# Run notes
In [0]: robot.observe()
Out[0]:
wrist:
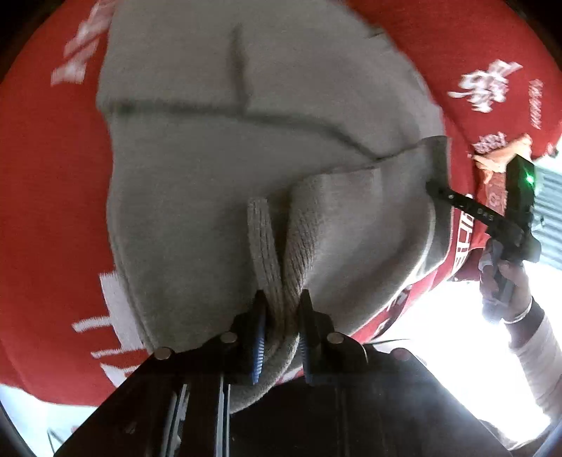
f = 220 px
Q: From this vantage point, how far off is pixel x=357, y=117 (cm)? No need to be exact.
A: 14
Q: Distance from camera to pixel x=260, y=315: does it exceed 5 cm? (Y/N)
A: Y
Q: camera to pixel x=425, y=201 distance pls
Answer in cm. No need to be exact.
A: 21
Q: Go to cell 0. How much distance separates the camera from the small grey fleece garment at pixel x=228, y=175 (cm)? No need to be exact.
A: 11
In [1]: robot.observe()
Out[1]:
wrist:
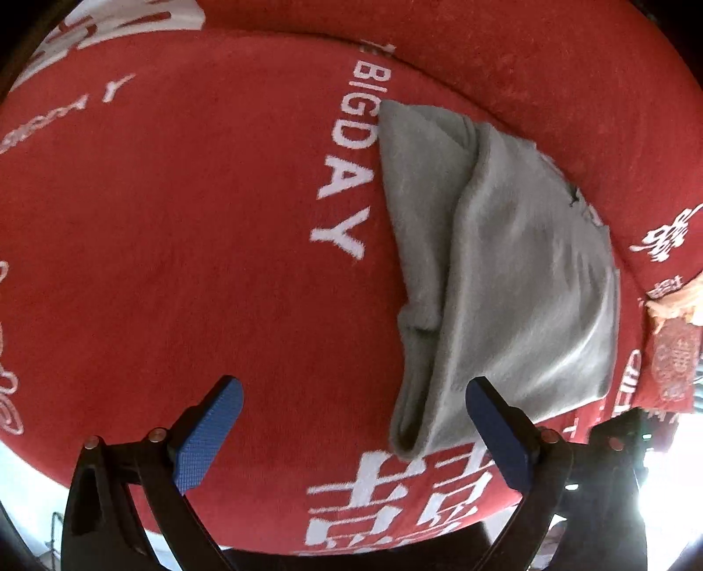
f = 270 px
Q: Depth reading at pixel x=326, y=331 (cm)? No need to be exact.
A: 16
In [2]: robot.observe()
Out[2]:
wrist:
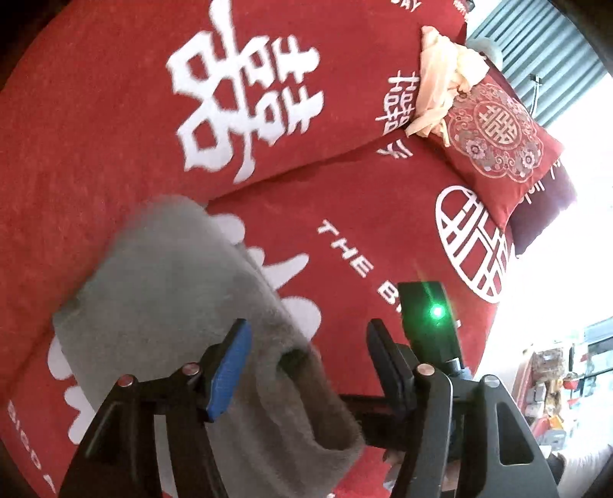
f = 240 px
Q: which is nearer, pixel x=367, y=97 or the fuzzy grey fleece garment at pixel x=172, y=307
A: fuzzy grey fleece garment at pixel x=172, y=307
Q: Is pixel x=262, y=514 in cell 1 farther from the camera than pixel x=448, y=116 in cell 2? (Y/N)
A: N
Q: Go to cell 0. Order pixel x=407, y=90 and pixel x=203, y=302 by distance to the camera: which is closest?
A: pixel x=203, y=302
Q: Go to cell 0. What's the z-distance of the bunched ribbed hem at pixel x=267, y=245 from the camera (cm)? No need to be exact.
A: 11
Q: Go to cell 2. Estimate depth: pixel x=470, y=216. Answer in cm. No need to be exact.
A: 43
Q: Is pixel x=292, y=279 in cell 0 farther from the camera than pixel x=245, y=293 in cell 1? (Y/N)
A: N
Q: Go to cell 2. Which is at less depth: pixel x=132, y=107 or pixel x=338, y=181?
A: pixel x=132, y=107
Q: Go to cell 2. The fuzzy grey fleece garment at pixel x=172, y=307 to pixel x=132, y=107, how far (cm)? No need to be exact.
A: 16
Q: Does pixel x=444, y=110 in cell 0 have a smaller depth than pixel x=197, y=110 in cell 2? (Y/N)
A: N
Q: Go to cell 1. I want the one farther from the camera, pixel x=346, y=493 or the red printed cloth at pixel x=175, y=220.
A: pixel x=346, y=493
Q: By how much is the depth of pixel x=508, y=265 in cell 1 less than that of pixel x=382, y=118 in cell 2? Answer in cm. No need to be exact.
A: 18
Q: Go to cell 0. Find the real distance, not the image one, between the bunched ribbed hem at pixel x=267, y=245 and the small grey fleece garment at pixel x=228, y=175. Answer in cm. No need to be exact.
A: 4
